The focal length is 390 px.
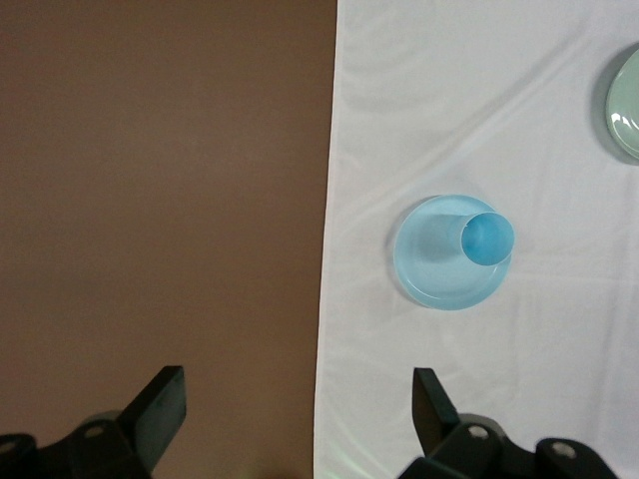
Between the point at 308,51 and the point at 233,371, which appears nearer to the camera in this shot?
the point at 308,51

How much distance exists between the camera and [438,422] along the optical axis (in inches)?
4.50

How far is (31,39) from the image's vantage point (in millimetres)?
588

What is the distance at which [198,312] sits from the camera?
0.645 meters

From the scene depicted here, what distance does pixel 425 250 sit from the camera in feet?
2.029

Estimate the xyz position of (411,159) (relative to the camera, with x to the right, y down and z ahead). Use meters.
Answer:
(0.139, -0.132, 0.602)

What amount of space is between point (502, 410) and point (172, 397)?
67.2 centimetres

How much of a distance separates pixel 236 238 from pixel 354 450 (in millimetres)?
425

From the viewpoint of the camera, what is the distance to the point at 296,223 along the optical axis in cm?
62.1

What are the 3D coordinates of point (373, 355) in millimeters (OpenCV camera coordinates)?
(86, 188, 649)

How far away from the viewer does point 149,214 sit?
24.52 inches

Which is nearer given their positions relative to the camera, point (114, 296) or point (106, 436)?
point (106, 436)

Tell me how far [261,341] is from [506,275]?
16.46 inches

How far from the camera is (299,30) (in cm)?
57.9

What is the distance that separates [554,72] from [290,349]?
1.971 feet

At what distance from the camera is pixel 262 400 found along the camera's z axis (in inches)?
26.19

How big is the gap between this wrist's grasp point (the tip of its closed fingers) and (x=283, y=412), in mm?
557

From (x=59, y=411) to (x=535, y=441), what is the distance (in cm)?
83.2

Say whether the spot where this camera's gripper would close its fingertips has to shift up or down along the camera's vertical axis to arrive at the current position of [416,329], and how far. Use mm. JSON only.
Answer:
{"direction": "down", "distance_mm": 80}

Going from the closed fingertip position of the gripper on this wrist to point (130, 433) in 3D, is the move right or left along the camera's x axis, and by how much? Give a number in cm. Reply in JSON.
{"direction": "left", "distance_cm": 4.6}

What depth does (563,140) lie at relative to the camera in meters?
0.594

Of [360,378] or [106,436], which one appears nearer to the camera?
[106,436]

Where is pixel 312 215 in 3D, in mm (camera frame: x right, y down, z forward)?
(-17, -46, 619)

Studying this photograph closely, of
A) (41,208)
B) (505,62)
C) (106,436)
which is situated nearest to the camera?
(106,436)

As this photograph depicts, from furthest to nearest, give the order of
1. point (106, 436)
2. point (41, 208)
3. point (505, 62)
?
point (41, 208)
point (505, 62)
point (106, 436)

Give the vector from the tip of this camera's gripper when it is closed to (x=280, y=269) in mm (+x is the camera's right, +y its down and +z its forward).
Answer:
(-59, -20, 468)

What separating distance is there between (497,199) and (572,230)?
5.20 inches
